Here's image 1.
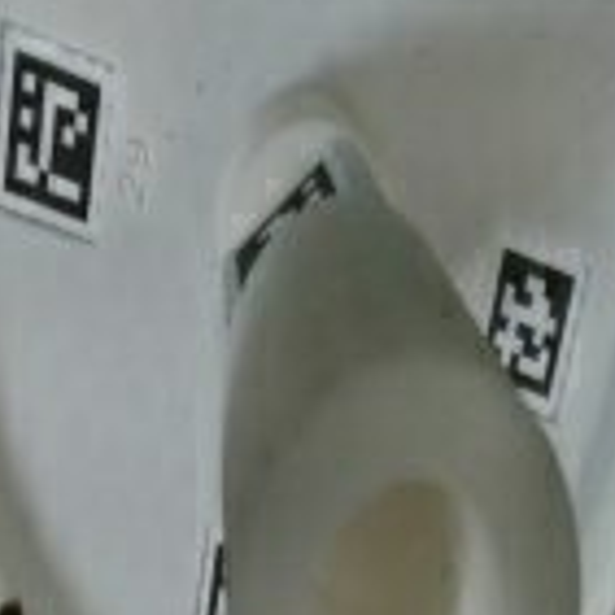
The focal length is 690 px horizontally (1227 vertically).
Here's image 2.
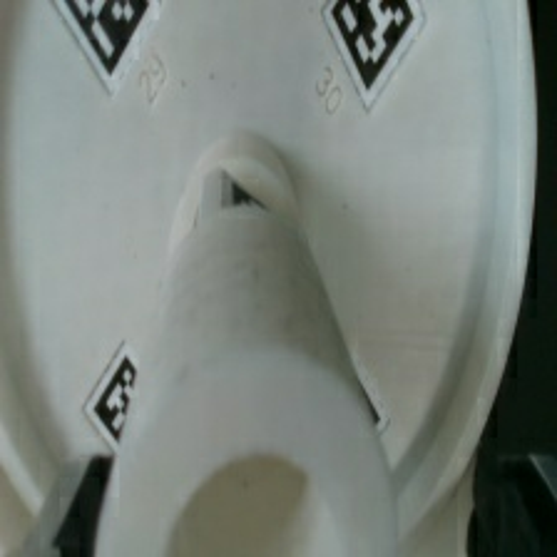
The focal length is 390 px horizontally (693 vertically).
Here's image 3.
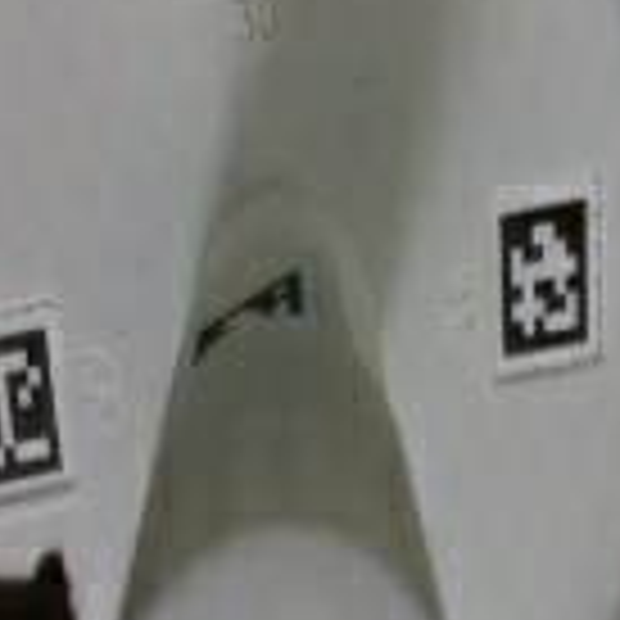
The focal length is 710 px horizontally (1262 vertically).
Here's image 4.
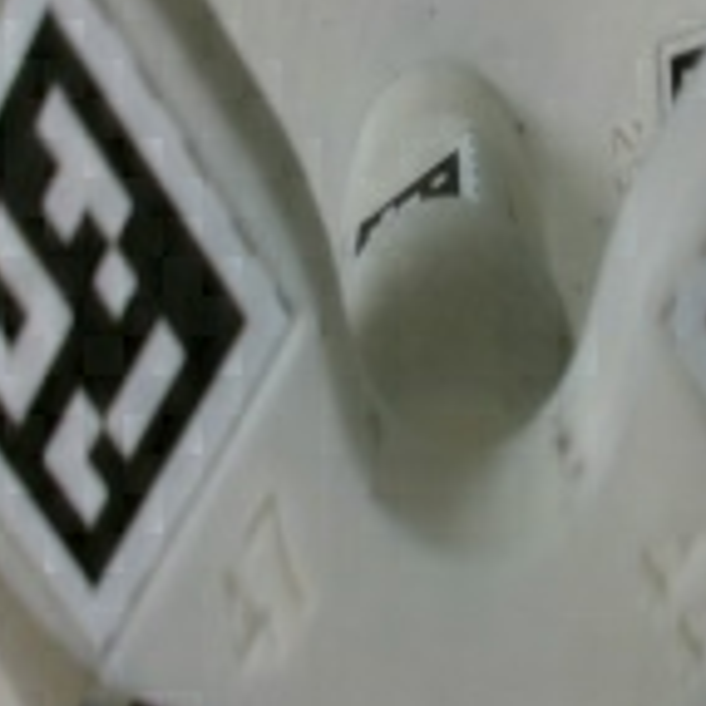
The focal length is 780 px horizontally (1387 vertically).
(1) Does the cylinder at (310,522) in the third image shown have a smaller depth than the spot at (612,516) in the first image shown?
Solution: yes
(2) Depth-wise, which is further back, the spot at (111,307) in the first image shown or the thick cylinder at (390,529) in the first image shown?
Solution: the spot at (111,307) in the first image shown
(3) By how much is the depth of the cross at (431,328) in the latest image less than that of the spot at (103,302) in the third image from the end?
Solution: 50 mm
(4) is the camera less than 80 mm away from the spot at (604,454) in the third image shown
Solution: no
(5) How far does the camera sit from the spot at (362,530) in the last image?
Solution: 66 mm
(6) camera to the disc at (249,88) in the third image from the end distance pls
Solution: 137 mm
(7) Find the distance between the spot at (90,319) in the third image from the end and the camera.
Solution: 151 mm
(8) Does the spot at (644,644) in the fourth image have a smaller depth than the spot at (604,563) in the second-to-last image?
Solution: yes
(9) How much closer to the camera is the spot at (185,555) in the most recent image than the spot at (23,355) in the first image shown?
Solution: 104 mm
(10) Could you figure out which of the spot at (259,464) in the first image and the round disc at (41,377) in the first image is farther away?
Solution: the round disc at (41,377) in the first image
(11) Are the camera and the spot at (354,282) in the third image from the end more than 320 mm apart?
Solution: no
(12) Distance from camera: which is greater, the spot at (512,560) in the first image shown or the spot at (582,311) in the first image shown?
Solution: the spot at (582,311) in the first image shown
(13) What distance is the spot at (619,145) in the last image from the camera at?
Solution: 171 mm
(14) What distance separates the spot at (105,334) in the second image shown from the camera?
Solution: 153 mm
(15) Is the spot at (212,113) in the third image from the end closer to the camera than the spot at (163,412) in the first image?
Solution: yes
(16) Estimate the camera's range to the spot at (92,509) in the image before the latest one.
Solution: 171 mm
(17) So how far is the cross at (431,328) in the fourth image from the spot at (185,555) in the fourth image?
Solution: 43 mm
